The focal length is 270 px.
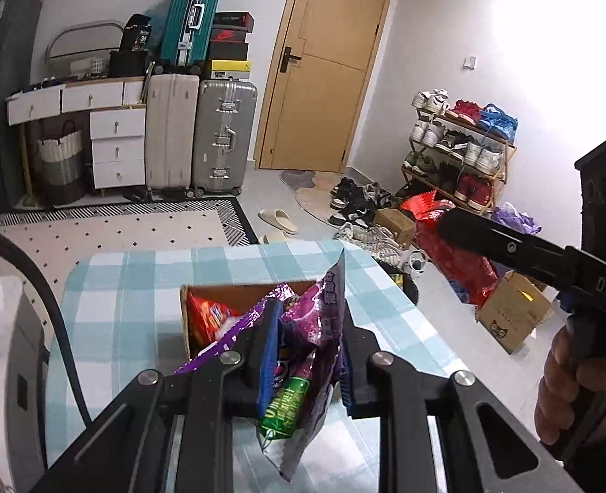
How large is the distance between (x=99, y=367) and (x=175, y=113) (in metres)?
1.458

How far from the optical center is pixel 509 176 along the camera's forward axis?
1.343 m

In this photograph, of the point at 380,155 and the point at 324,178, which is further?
the point at 324,178

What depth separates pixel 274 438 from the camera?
81 mm

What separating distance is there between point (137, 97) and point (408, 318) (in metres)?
1.704

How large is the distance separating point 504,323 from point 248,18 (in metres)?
2.580

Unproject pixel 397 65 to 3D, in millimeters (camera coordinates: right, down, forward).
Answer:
(856, -1634, 1970)

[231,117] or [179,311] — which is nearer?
[179,311]

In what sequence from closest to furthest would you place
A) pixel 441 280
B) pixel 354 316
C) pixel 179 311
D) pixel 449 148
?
pixel 179 311 → pixel 354 316 → pixel 449 148 → pixel 441 280

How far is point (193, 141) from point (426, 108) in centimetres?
152.8

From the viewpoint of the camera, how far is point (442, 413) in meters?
0.064

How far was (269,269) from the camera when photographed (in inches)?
25.69

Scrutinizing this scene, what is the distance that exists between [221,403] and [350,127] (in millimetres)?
2733

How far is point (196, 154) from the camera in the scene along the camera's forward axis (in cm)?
154.4

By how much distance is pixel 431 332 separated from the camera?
575 mm

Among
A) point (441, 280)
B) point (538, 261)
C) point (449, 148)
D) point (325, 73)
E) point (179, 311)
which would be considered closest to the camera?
point (538, 261)

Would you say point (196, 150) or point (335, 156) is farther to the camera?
point (335, 156)

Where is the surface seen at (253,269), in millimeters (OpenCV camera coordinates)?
(-118, 55, 639)

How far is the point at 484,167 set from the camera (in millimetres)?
1327

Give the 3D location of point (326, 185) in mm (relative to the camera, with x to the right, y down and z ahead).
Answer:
(225, -585, 2551)

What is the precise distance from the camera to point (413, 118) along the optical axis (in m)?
1.936

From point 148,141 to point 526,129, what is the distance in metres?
2.337

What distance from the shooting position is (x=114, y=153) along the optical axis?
1284 millimetres
